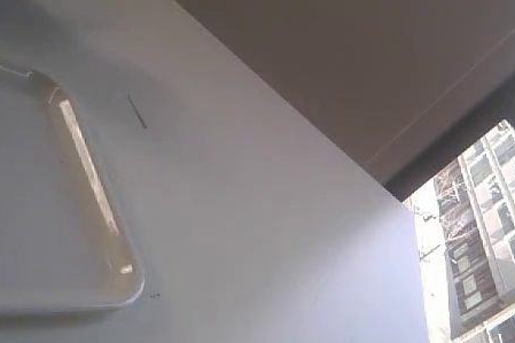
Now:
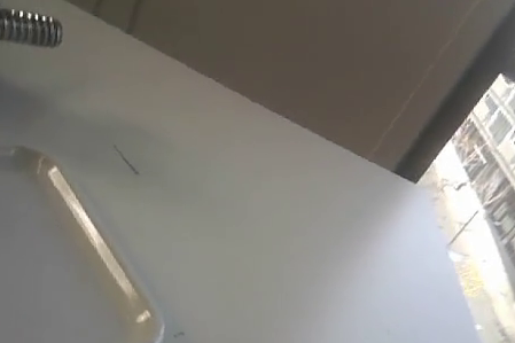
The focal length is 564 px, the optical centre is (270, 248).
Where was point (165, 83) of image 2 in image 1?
[187, 44]
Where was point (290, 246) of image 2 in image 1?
[276, 234]
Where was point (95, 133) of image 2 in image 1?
[111, 77]
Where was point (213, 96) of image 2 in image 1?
[231, 70]
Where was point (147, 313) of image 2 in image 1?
[130, 267]
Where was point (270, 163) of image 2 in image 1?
[272, 149]
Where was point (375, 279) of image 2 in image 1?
[348, 285]
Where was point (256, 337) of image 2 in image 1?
[228, 314]
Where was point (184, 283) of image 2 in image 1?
[169, 246]
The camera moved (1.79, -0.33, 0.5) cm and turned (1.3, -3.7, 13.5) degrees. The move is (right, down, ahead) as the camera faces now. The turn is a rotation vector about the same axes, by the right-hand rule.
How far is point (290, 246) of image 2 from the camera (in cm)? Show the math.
Same point in image 1: (276, 234)
Lens distortion: small
Without the rotation = (276, 234) rotated by (-1.3, 3.7, -13.5) degrees = (310, 241)
Shift in x = 310 - 290 = 20 px
Pixels from centre = 310 - 270 = 40 px
Depth = (focal length × move right - pixels from centre × move ahead) / shift = (564 × 1.79 - 40 × 0.5) / 20 = (1009.56 - 20) / 20 = 989.56 / 20 = 49.5 cm
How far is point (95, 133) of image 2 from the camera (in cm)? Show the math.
Same point in image 1: (111, 77)
Lens distortion: small
Without the rotation = (111, 77) rotated by (-1.3, 3.7, -13.5) degrees = (117, 130)
Shift in x = 117 - 95 = 22 px
Pixels from centre = 117 - 270 = -153 px
Depth = (focal length × move right - pixels from centre × move ahead) / shift = (564 × 1.79 - (-153) × 0.5) / 22 = (1009.56 - (-76.5)) / 22 = 1086.06 / 22 = 49.4 cm
